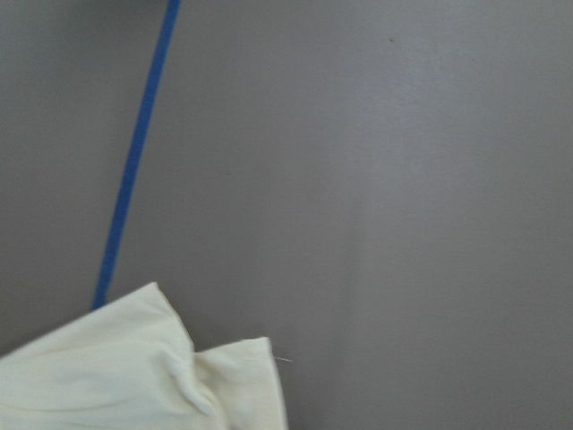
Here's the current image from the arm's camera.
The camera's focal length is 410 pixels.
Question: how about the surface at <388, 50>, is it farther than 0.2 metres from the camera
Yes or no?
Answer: Yes.

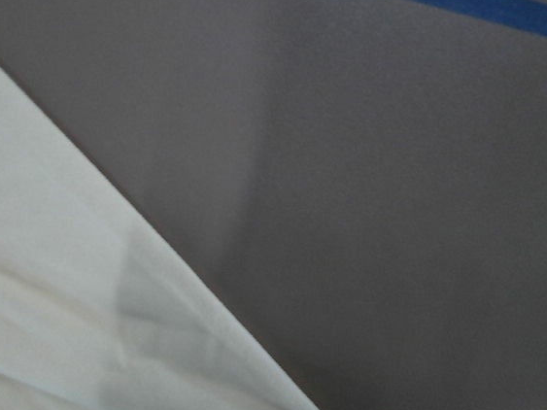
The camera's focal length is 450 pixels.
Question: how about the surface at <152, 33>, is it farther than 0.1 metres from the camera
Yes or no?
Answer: Yes.

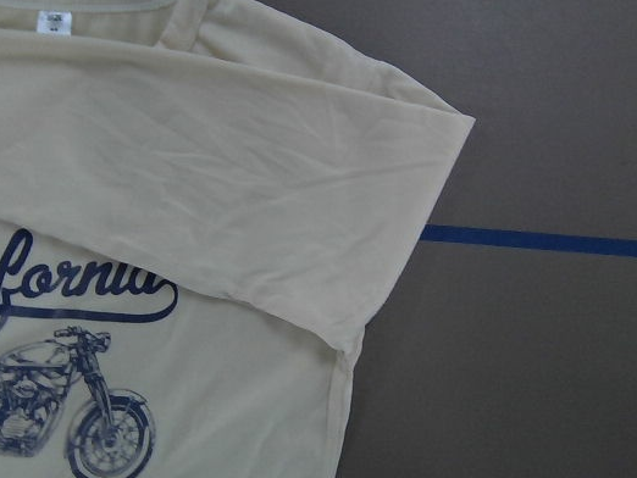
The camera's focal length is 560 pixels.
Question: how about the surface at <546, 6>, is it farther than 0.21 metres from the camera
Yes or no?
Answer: Yes.

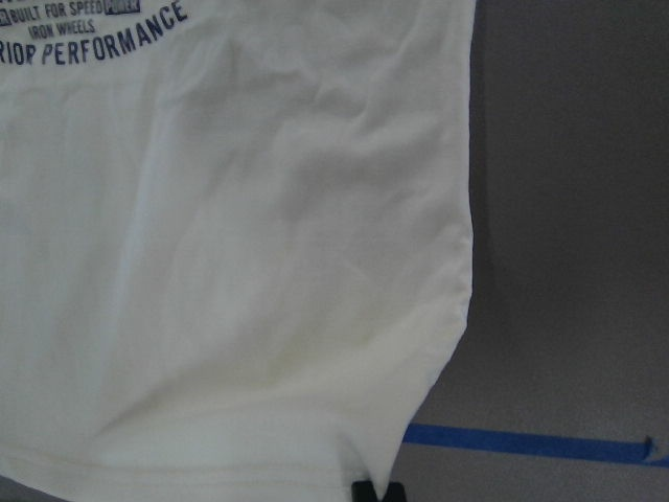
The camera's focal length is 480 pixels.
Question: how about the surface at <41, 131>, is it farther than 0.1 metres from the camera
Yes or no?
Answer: Yes.

